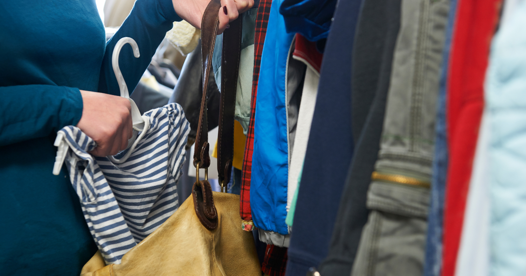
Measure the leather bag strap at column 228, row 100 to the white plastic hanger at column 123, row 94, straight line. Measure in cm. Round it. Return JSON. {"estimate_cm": 19}
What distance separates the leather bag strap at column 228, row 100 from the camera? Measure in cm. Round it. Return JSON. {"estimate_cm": 71}
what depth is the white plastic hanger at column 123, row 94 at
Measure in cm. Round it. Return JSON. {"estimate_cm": 61}
